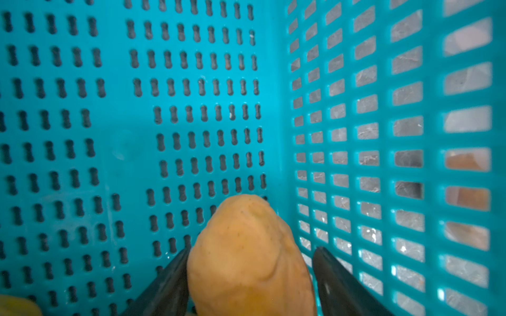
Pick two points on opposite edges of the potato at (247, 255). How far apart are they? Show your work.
Physical size ≈ 5.2 cm
Edges: (189, 255), (301, 255)
Size in pixels = 301 − 189 = 112 px
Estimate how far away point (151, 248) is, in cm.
10.8
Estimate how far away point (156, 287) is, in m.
0.067
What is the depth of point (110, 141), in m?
0.099
